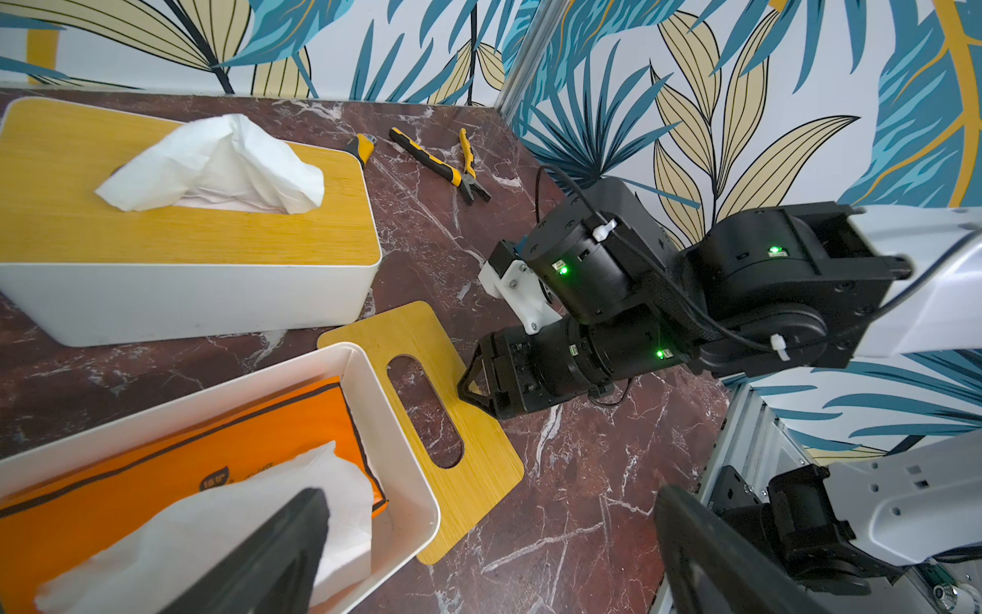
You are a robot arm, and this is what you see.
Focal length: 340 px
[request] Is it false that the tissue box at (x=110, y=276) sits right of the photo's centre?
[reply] yes
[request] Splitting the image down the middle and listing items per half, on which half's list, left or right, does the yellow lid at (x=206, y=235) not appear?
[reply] right
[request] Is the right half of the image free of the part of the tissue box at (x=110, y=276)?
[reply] yes
